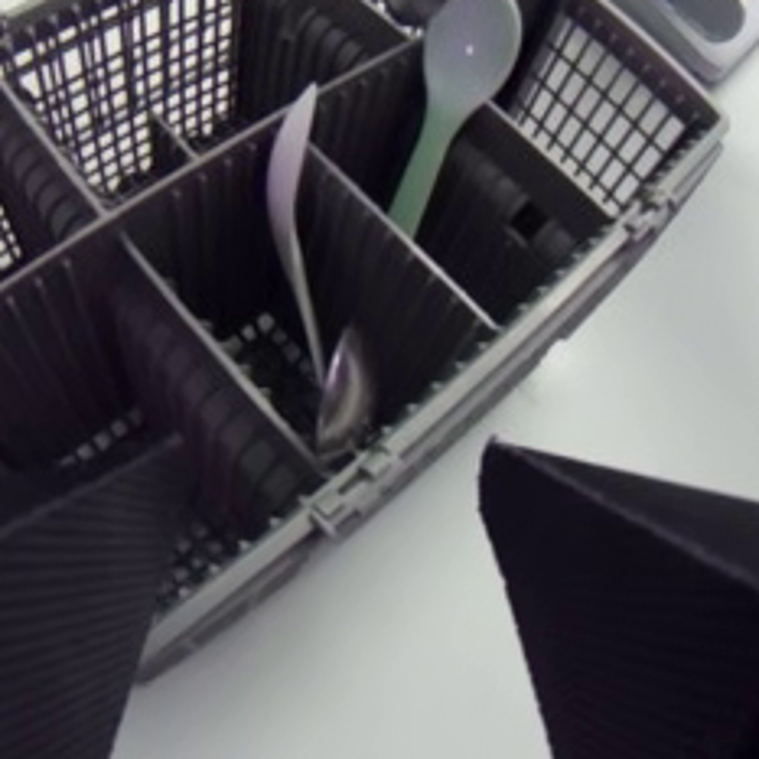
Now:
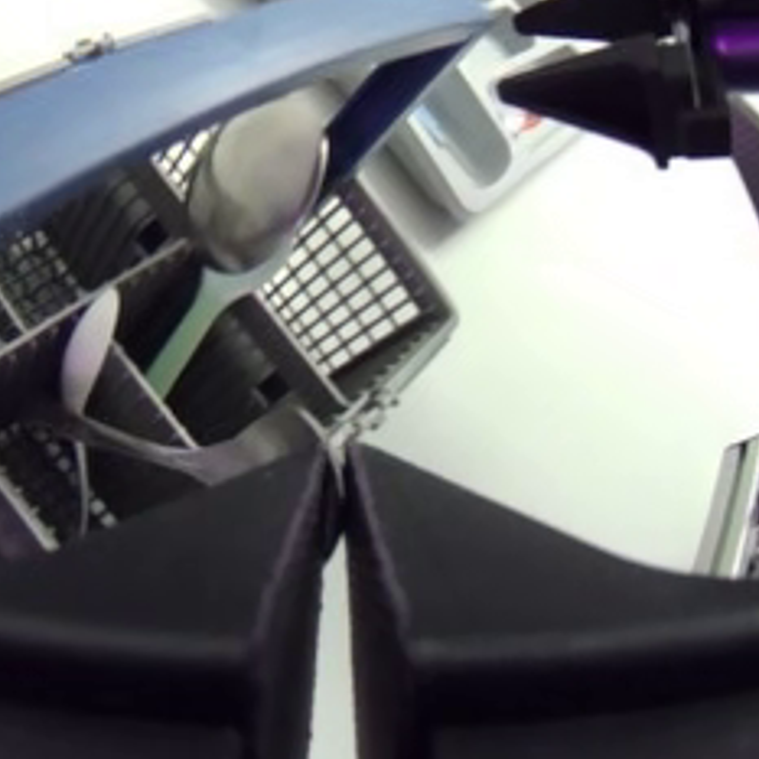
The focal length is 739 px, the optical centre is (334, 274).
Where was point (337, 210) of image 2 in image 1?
[571, 32]
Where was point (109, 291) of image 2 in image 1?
[307, 97]
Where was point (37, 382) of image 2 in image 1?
[247, 230]
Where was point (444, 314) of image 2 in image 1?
[711, 120]
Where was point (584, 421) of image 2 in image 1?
out of view
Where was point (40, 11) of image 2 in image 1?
out of view
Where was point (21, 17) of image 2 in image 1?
out of view
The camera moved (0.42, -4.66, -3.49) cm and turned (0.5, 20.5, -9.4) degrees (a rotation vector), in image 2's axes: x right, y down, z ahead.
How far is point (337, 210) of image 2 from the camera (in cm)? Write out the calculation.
Match in image 1: (571, 32)
Lens distortion: too large to triangulate
Estimated depth ≈ 27.7 cm
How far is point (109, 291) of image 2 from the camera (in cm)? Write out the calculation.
Match in image 1: (307, 97)
Lens distortion: small
Without the rotation = (307, 97) rotated by (-0.5, -20.5, 9.4) degrees = (61, 66)
Shift in y = 66 - 291 = -225 px
Pixels from centre = 66 - 274 = -208 px
Depth = (focal length · move down - pixels from centre · move ahead) / shift = (739 · (-4.66) - (-208) · (-3.49)) / (-225) = (-3443.74 - 725.92) / (-225) = -4169.66 / (-225) = 18.5 cm
